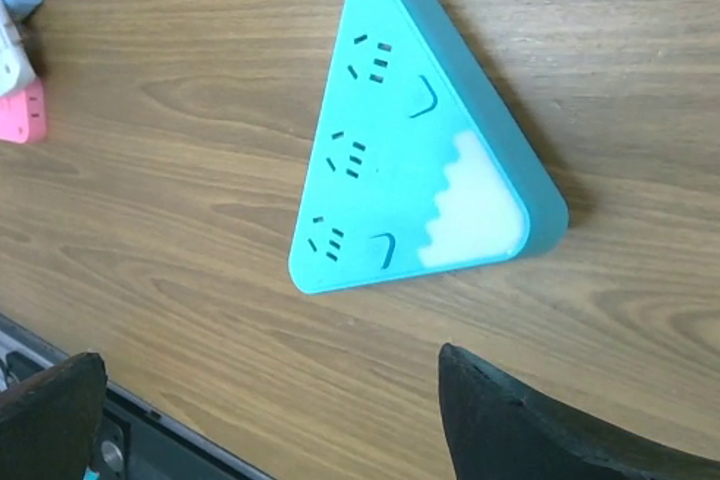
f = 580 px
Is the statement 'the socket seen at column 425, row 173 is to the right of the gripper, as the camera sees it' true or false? True.
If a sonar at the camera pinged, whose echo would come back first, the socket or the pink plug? The socket.
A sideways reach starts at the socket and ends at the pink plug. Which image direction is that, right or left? Left.
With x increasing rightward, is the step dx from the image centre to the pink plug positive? No.
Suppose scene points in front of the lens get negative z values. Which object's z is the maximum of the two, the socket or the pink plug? The socket.
